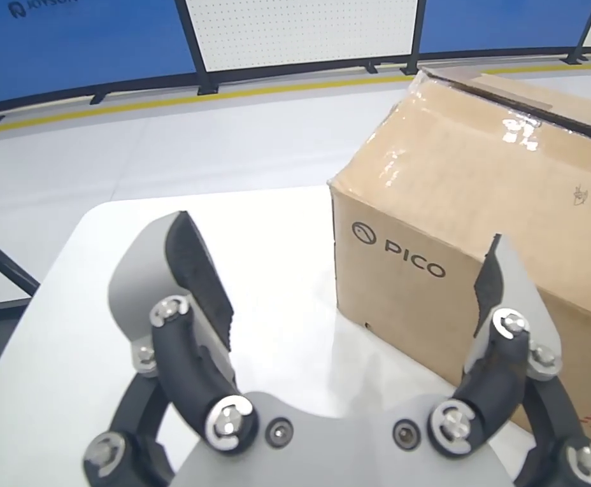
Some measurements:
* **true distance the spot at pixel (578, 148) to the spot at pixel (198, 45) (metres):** 2.2
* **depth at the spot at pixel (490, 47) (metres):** 2.0
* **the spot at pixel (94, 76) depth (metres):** 1.9
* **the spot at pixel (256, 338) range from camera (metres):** 0.3
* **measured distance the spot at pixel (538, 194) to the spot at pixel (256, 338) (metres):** 0.3
